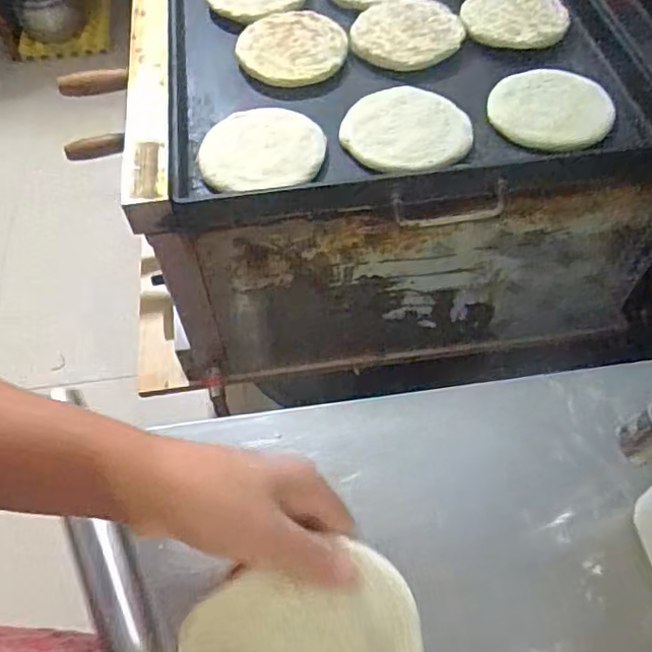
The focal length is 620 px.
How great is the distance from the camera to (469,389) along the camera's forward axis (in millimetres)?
492

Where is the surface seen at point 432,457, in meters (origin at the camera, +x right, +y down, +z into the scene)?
(0.080, 0.100, 0.466)

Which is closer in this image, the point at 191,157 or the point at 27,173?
the point at 191,157

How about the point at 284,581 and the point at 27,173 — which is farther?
the point at 27,173

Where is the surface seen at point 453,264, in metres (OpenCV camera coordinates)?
(0.142, -0.069, 0.687)

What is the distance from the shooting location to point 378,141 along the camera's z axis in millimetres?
622

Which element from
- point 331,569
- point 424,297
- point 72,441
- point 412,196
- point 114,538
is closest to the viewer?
point 72,441

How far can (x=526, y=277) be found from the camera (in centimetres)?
73.1

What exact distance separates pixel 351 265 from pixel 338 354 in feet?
0.608

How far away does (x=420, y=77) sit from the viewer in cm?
68.3

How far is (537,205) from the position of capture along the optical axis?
628 millimetres

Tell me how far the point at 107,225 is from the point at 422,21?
1811 mm

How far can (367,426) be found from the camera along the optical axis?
0.480m

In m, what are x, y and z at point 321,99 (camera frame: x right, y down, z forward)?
(-0.005, -0.249, 0.676)

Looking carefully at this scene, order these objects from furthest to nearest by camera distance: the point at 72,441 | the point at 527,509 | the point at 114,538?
the point at 527,509, the point at 114,538, the point at 72,441

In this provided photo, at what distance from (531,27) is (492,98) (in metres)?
0.122

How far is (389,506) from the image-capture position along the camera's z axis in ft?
1.470

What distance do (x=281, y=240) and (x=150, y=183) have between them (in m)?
0.134

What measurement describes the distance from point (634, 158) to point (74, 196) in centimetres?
205.4

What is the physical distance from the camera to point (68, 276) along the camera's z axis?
7.726ft

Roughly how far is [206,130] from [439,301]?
0.331 metres

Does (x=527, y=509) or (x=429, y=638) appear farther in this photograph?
(x=527, y=509)

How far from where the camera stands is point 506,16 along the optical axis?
71.3 cm
